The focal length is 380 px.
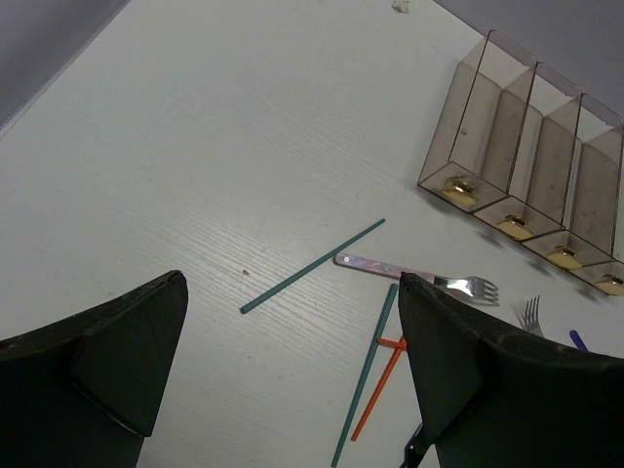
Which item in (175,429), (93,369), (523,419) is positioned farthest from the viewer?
(175,429)

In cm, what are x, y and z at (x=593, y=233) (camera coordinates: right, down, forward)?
(40.4, -0.6, 53.0)

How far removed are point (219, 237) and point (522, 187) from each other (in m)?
0.41

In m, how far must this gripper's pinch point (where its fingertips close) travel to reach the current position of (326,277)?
0.25

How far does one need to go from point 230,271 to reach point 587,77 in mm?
595

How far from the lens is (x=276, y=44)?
1.503 ft

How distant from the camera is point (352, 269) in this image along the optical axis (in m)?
0.41

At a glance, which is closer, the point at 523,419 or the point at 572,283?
the point at 523,419

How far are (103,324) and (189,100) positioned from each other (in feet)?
1.20

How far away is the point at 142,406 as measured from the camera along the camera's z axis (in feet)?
0.36

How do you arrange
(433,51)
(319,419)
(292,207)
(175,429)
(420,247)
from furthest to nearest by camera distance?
(433,51) → (420,247) → (292,207) → (319,419) → (175,429)

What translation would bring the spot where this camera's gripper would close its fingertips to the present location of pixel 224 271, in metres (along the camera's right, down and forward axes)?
(-0.072, 0.016, 0.220)

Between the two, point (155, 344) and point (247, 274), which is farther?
point (247, 274)

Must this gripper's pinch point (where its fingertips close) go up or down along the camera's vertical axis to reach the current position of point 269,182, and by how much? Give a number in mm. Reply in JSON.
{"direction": "up", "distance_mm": 75}

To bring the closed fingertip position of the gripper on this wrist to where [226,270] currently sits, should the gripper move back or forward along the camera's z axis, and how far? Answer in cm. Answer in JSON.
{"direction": "forward", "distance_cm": 22.1}

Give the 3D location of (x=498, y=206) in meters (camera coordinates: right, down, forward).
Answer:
(0.222, -0.036, 0.436)

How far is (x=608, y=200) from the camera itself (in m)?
0.56

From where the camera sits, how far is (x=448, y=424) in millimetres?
97

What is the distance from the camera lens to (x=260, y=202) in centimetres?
40.0

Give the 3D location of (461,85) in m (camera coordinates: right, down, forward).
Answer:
(0.218, -0.212, 0.528)

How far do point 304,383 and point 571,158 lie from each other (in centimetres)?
49.6

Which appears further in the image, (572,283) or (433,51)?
(433,51)

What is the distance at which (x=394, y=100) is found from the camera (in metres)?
0.49

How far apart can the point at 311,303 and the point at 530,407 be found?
32.8cm

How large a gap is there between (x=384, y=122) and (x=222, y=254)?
26.0cm

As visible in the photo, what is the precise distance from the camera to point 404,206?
0.45 m

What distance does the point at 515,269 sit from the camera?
18.67 inches
